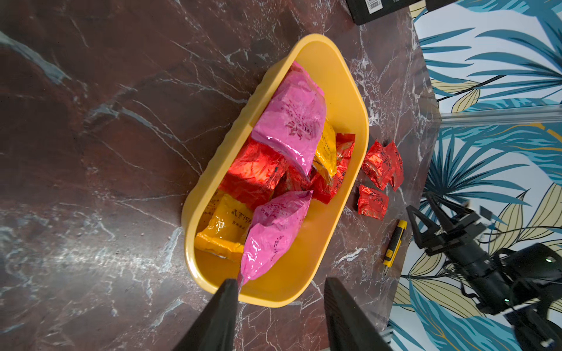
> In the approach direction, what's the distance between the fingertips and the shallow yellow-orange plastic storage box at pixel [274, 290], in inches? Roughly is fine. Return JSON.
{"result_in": 3}
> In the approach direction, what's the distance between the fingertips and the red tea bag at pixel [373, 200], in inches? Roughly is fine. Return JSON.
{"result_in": 11}
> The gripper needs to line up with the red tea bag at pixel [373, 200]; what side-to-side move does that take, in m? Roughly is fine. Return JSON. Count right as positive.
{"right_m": 0.19}
